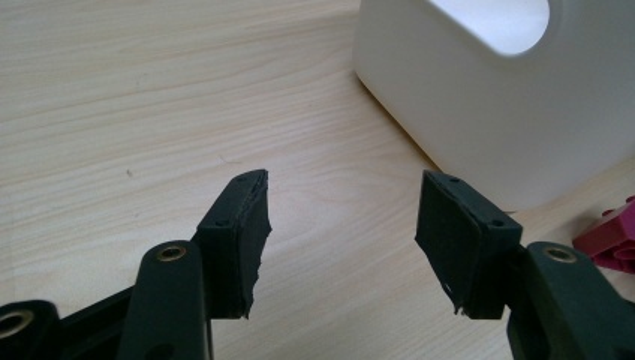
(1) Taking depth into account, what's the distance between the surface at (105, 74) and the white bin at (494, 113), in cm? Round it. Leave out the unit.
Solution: 25
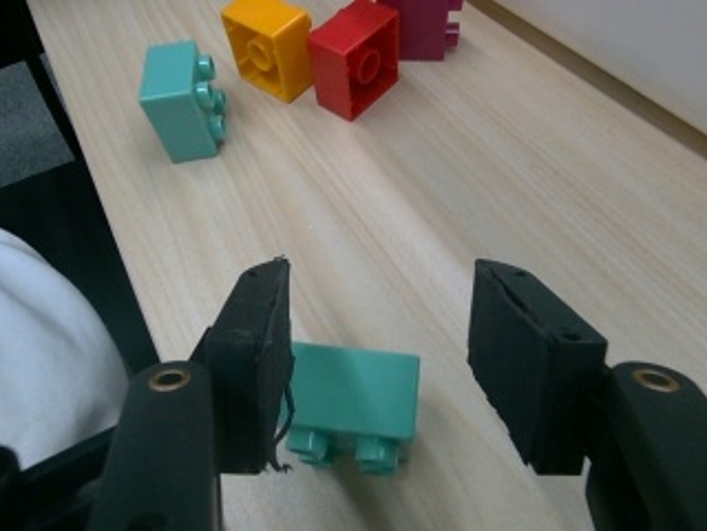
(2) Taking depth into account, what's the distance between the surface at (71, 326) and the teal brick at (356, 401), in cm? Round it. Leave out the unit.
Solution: 14
